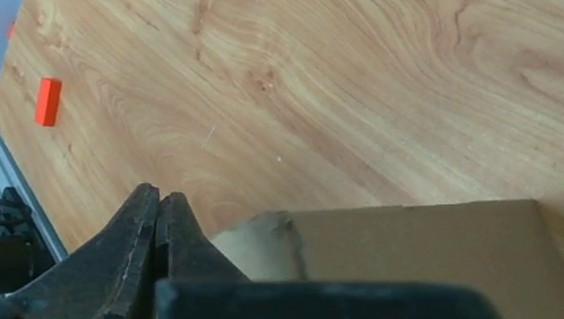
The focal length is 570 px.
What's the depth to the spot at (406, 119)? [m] 0.329
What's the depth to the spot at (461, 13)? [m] 0.310
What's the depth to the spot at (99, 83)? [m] 0.528
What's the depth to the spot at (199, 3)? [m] 0.439
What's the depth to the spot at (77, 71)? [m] 0.556
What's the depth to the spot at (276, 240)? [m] 0.148
